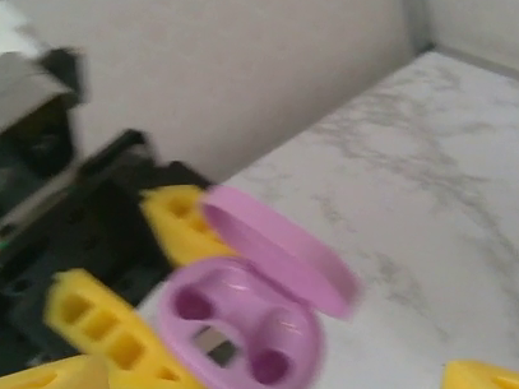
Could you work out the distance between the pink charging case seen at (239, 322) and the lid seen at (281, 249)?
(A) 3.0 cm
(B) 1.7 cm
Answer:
(A)
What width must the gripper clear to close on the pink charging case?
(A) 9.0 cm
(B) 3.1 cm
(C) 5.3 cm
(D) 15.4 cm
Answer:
(C)
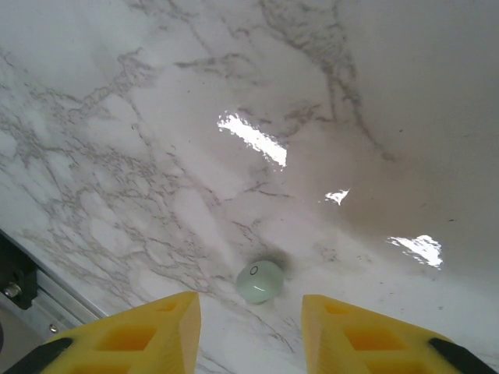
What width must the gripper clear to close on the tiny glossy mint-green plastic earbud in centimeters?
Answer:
2.0 cm
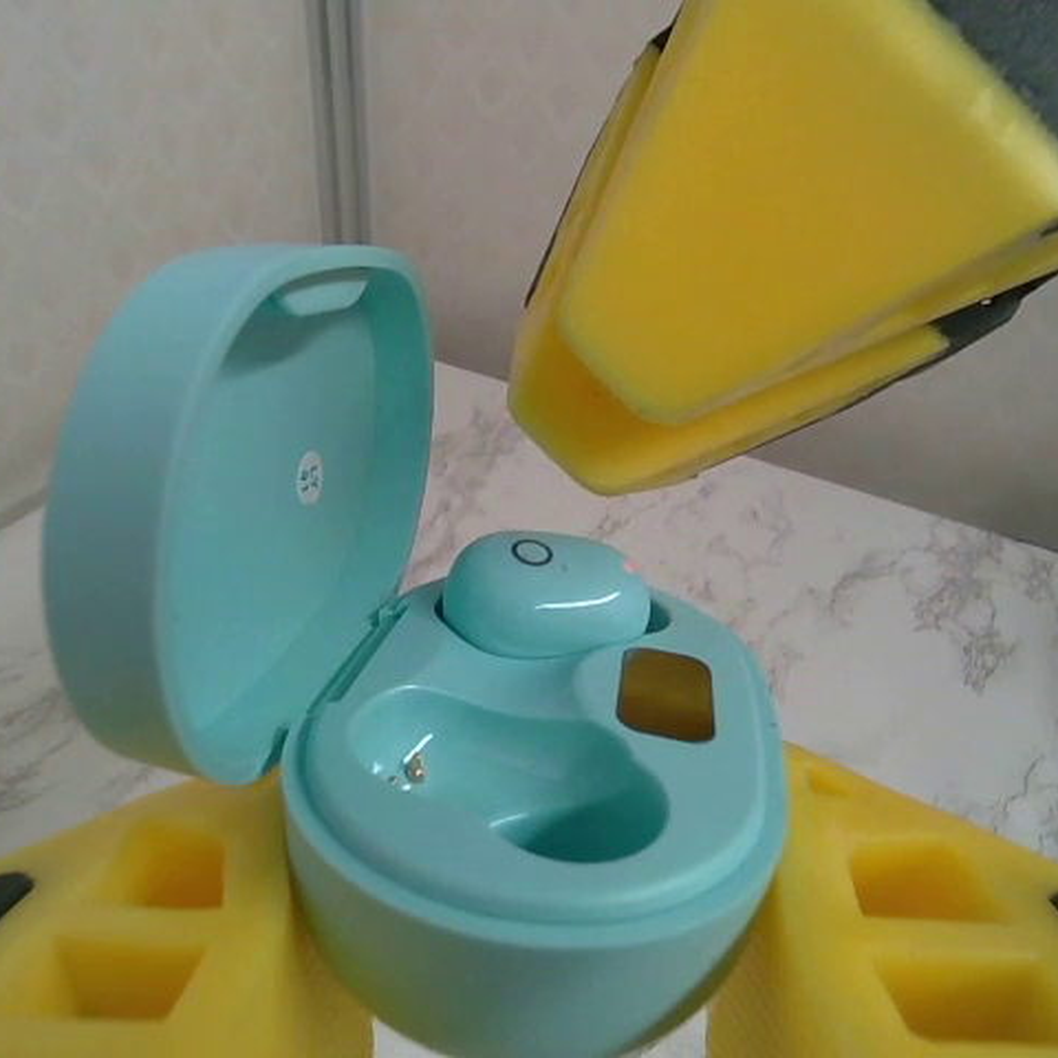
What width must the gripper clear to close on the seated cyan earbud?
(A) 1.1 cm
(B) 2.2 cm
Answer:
(B)
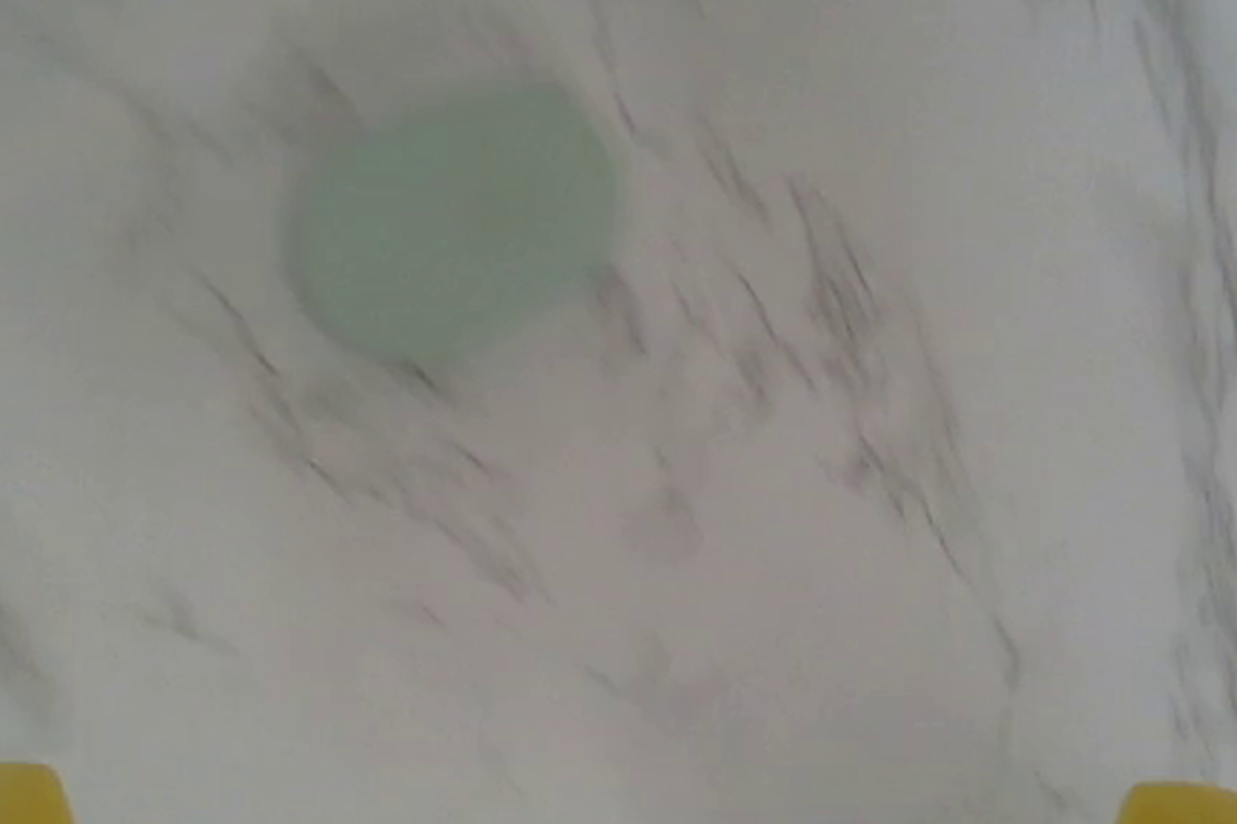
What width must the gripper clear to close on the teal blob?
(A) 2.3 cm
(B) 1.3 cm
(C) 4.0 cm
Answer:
(C)
